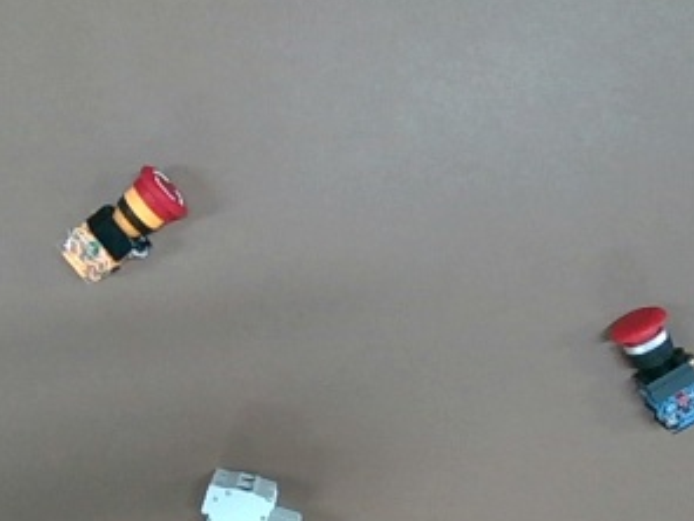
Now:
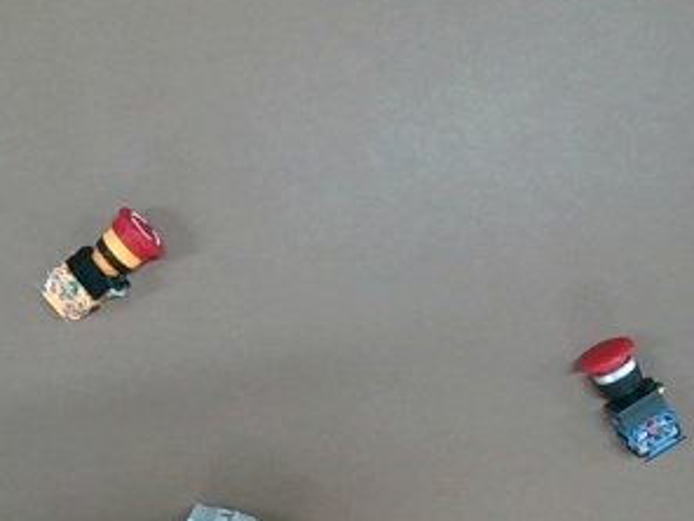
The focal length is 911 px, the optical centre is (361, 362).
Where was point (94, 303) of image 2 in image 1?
[115, 264]
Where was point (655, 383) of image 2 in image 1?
[686, 355]
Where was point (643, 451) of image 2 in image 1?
[671, 423]
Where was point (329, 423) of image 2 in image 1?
[353, 389]
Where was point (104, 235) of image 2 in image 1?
[125, 194]
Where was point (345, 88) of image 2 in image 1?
[376, 43]
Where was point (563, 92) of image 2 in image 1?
[603, 51]
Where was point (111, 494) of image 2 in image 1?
[131, 456]
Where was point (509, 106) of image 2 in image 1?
[546, 65]
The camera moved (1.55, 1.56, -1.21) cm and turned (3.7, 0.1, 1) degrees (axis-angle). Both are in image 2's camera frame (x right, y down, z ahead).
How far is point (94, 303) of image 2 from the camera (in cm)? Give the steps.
In image 1: (115, 264)
Lens distortion: small
Without the rotation = (115, 264) rotated by (-3.7, -0.1, -1) degrees = (113, 327)
Parallax in y = 327 - 303 = 24 px
Pixels from centre = 327 - 362 = -35 px
Depth = (focal length * move down - pixels from centre * move ahead) / parallax = (911 * 1.56 - (-35) * (-1.21)) / 24 = (1421.16 - 42.35) / 24 = 1378.81 / 24 = 57.5 cm
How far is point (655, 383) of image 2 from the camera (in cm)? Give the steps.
In image 1: (686, 355)
Lens distortion: small
Without the rotation = (686, 355) rotated by (-3.7, -0.1, -1) degrees = (685, 408)
Parallax in x = 685 - 655 = 30 px
Pixels from centre = 685 - 361 = 324 px
Depth = (focal length * move right - pixels from centre * move ahead) / parallax = (911 * 1.55 - 324 * (-1.21)) / 30 = (1412.05 - (-392.04)) / 30 = 1804.09 / 30 = 60.1 cm
